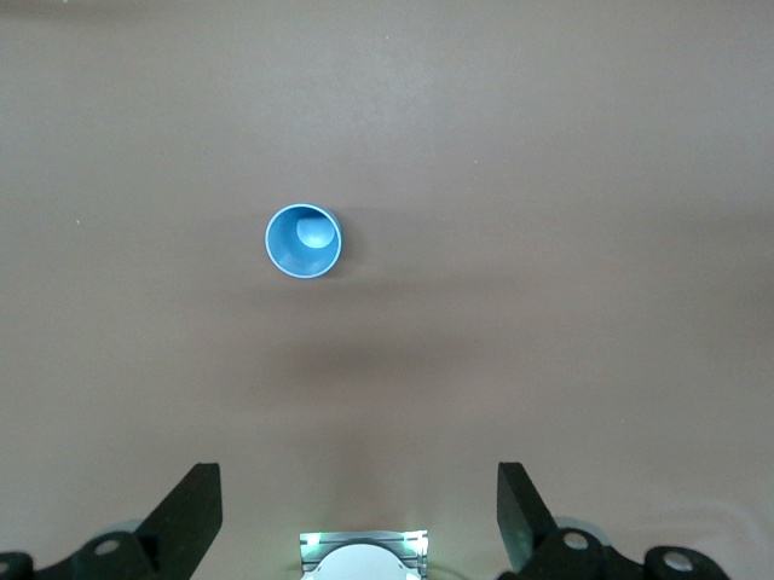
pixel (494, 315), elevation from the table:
0.0 in.
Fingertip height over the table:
17.7 in.
